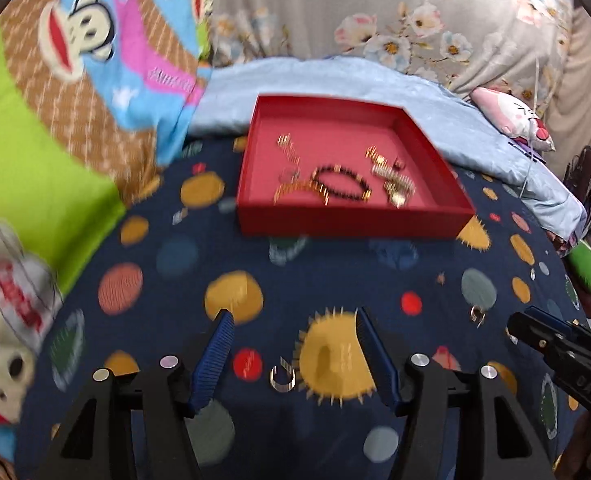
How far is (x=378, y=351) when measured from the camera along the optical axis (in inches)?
3.20

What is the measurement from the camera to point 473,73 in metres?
0.76

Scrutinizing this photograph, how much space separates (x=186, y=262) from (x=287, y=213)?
0.329ft

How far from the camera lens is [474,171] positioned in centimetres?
40.7

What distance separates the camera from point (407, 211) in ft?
0.68

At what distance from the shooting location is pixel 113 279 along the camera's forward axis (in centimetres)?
18.5

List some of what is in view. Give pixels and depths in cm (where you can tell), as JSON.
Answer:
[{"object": "open silver-coloured ring", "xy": [283, 376]}, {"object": "shallow square red cardboard tray", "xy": [354, 221], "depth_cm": 21.9}, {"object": "black beaded bracelet", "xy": [342, 183]}]

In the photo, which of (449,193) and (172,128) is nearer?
(449,193)

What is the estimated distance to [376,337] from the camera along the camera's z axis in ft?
0.29

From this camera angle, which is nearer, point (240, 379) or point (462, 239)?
point (240, 379)

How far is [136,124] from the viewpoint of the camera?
0.32 meters

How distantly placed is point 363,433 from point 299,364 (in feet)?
0.22

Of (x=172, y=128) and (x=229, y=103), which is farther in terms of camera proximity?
(x=229, y=103)

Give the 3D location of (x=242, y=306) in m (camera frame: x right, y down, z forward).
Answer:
(-0.040, 0.050, 0.181)

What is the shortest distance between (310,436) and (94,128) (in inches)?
16.47

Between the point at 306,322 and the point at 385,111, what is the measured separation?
0.36 meters

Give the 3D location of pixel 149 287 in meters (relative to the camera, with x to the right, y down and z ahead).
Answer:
(-0.125, 0.040, 0.185)

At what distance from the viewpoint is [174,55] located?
1.454ft
